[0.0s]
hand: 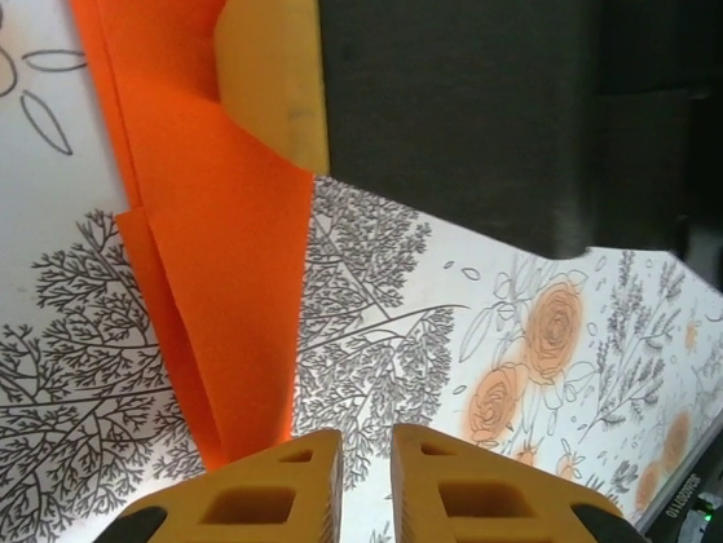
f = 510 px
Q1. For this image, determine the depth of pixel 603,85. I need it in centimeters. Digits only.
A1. 6.0

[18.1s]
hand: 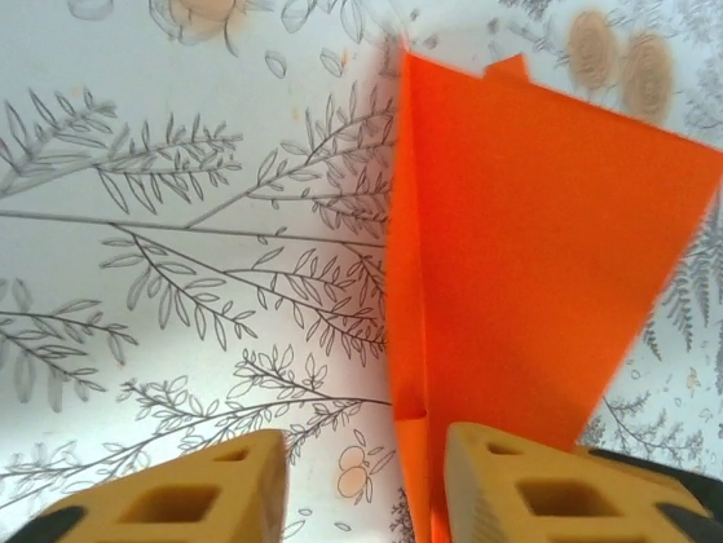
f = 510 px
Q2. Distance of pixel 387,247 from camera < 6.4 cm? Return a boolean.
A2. false

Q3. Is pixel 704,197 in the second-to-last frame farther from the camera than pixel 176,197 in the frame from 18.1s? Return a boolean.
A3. false

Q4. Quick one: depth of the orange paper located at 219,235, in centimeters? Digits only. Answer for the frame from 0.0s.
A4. 10.2

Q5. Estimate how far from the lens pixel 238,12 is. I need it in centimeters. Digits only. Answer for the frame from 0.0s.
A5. 7.8

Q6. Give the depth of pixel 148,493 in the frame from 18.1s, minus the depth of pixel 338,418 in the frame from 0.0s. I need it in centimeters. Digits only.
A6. -6.1

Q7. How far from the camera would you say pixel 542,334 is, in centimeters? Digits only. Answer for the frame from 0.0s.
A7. 19.2

